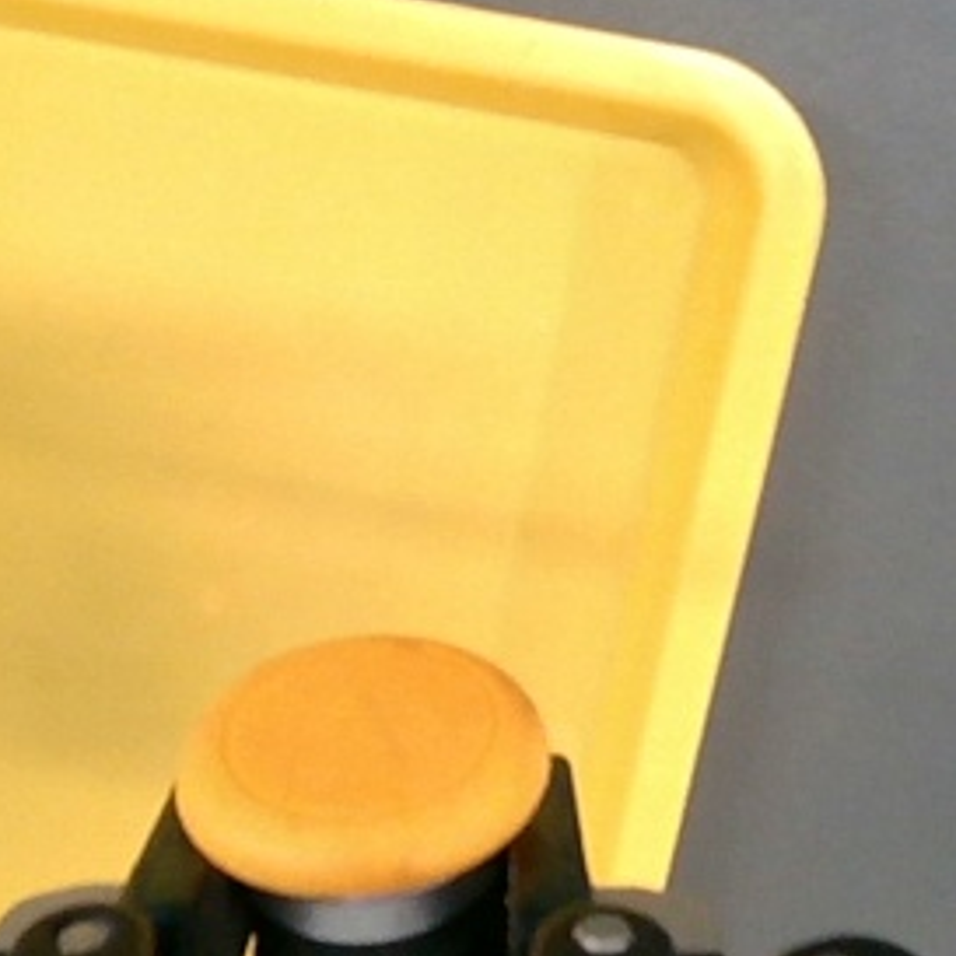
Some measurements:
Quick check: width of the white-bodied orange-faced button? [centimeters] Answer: Approximately 3.8 centimeters.
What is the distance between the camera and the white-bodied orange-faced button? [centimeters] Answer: Approximately 13.8 centimeters.
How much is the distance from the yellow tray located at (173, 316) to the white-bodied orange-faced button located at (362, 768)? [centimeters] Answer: Approximately 22.9 centimeters.
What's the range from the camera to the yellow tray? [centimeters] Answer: Approximately 35.2 centimeters.
